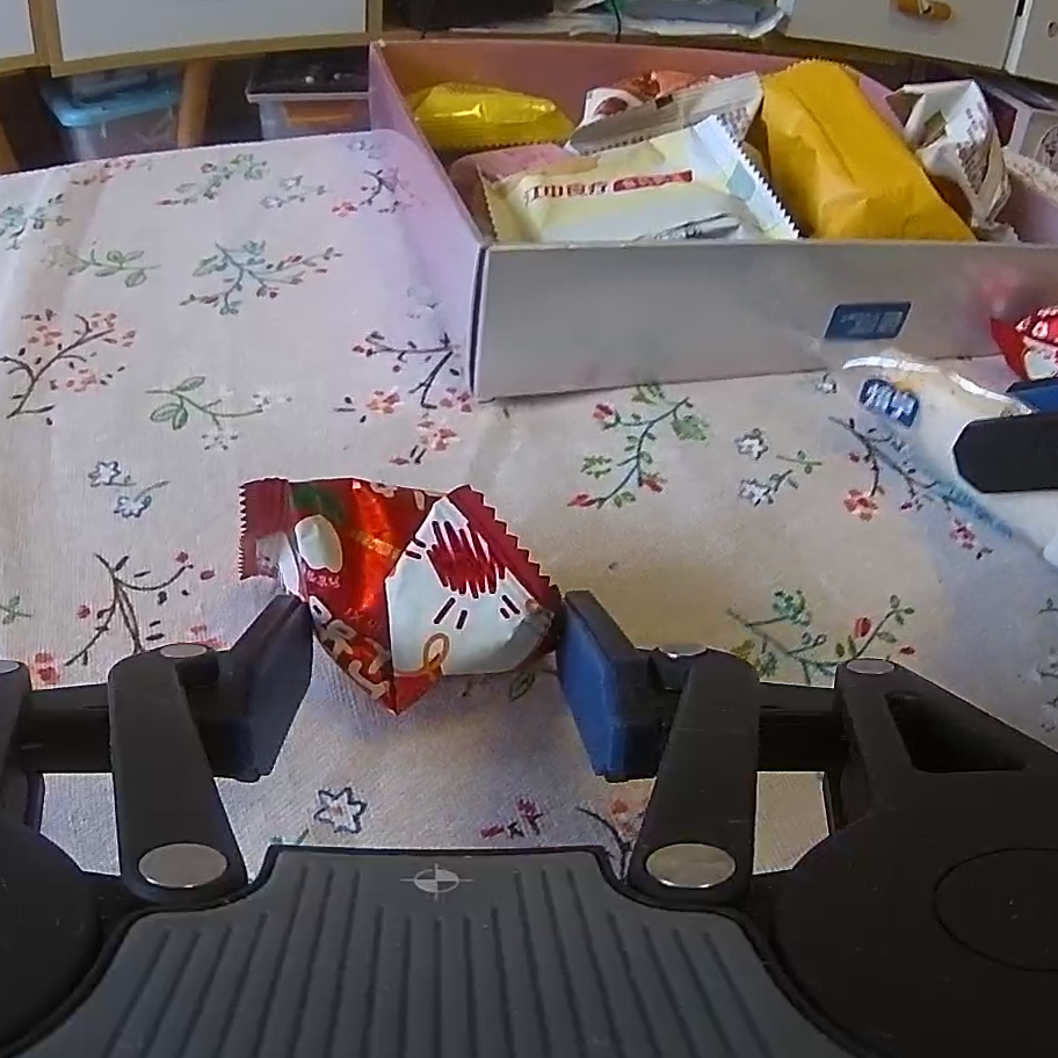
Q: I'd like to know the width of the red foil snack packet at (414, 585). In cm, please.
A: about 4.6 cm
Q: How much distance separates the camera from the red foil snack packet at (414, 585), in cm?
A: about 13.4 cm
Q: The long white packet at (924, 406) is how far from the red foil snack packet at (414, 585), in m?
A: about 0.151 m
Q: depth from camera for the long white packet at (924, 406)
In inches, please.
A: about 8.0 in
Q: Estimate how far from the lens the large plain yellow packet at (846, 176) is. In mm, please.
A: about 255 mm
